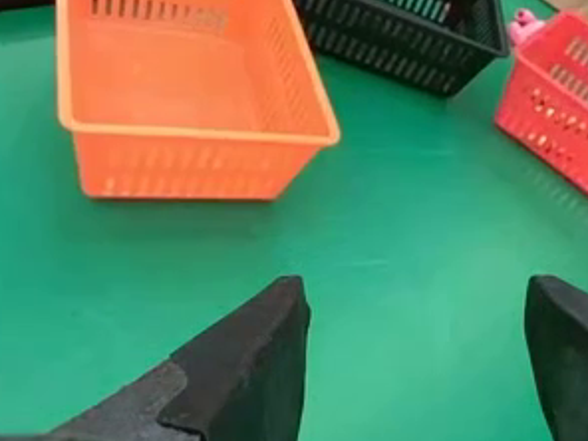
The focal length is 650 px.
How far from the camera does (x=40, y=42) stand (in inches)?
13.88

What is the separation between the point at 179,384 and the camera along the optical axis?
0.07 m

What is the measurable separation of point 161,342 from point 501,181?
24.1cm

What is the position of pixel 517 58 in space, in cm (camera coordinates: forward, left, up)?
(39.1, -14.1, 10.2)

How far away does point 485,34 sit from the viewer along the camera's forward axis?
42.4 centimetres

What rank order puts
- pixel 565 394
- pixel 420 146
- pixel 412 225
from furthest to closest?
pixel 420 146, pixel 412 225, pixel 565 394

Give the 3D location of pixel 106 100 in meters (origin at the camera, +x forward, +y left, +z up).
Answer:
(0.337, 0.095, 0.062)

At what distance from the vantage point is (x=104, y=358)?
259 millimetres

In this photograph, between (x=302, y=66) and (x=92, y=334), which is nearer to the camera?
(x=92, y=334)

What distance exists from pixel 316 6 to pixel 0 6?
17.4 cm

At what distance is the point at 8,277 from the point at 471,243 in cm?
23.3

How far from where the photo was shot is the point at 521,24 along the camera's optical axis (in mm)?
531

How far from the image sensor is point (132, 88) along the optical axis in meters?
0.35

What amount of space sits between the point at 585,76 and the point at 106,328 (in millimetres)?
384

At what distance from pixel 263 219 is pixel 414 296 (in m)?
0.09

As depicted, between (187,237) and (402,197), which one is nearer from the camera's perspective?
(187,237)

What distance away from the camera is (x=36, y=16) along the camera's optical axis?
363mm

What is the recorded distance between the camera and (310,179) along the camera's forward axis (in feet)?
1.16

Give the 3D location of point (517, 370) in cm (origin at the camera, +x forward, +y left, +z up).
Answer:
(31.6, -11.2, -7.5)

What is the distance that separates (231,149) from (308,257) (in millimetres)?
71

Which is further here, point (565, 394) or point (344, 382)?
point (344, 382)

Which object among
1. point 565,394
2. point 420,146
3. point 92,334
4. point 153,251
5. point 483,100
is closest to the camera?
point 565,394

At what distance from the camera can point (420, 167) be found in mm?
388
